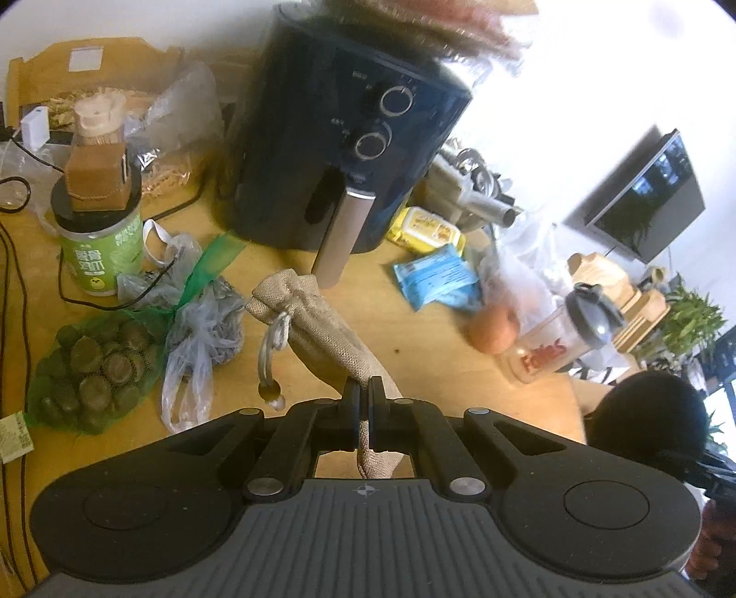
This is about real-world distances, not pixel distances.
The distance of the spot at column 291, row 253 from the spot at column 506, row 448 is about 39.5 centimeters.
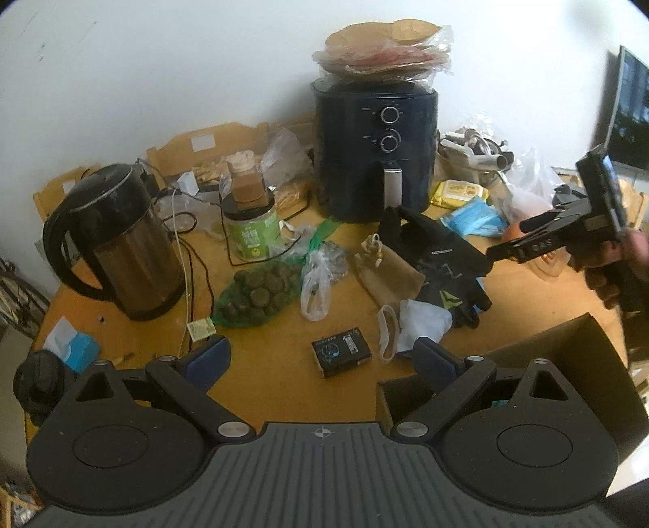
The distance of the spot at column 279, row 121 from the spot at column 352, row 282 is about 55.1 centimeters.
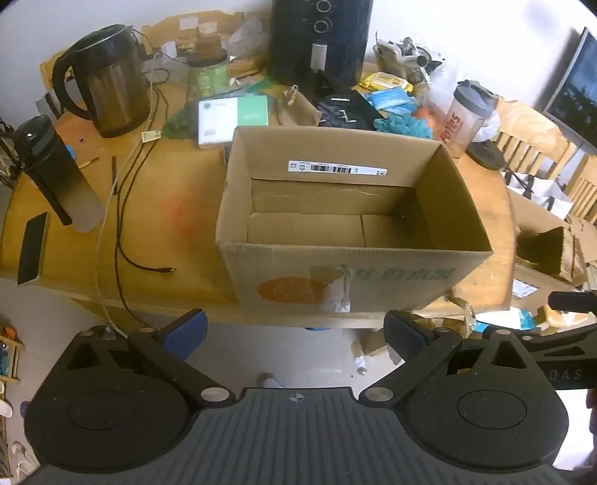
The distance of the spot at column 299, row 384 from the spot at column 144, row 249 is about 79.3 centimeters.
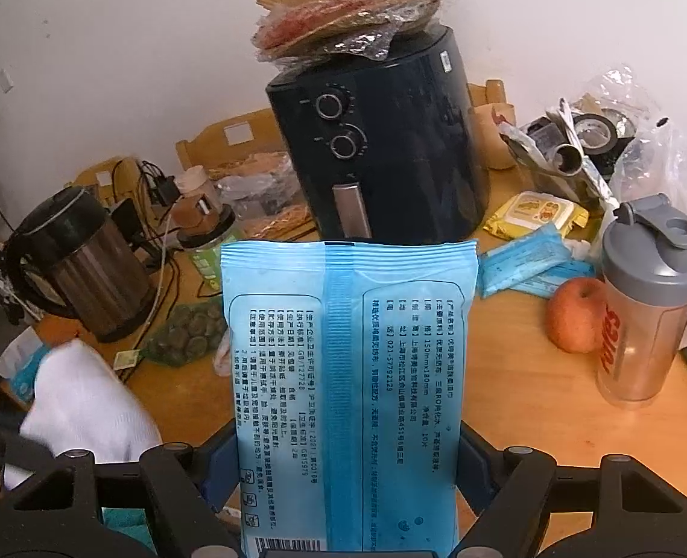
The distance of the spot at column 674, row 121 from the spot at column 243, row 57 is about 87.1 centimeters.
